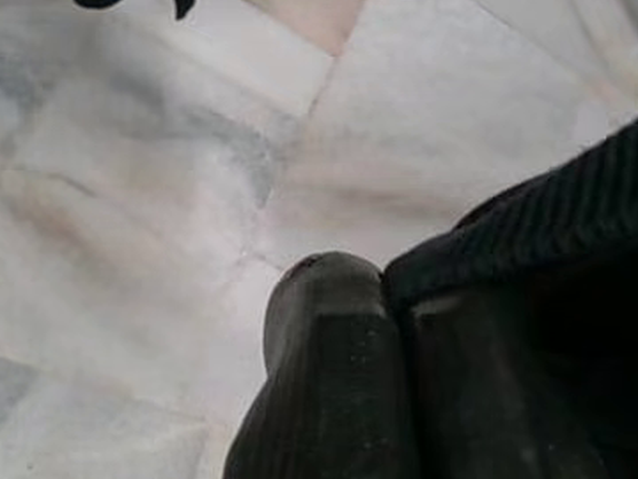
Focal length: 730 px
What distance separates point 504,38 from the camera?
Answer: 39.4 in.
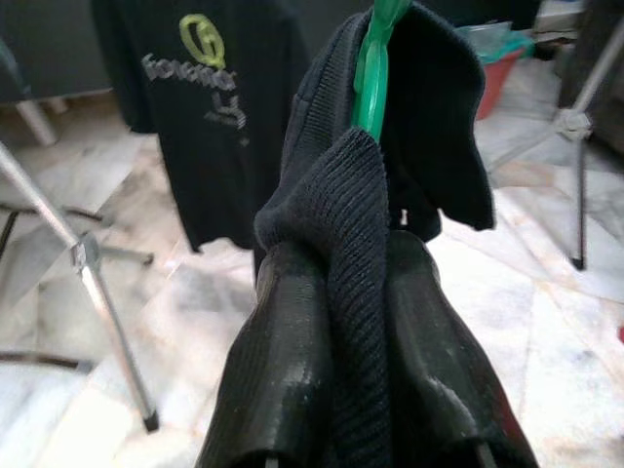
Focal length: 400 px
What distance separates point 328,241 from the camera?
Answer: 2.8 in.
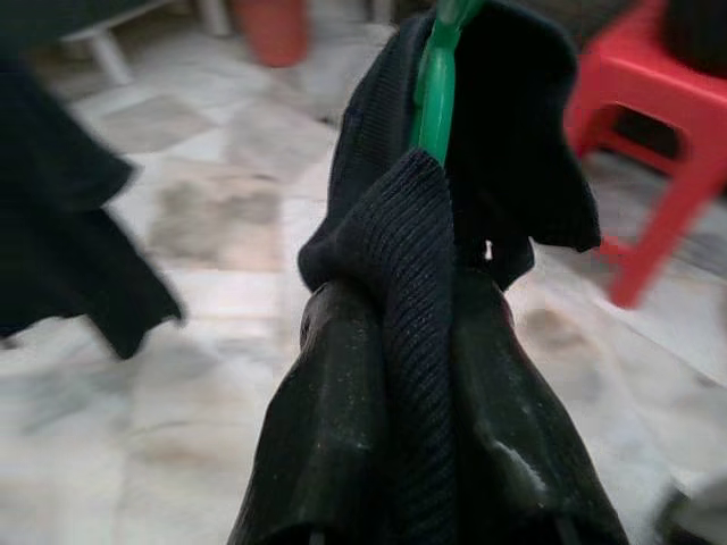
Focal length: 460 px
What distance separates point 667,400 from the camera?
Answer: 33.4 in.
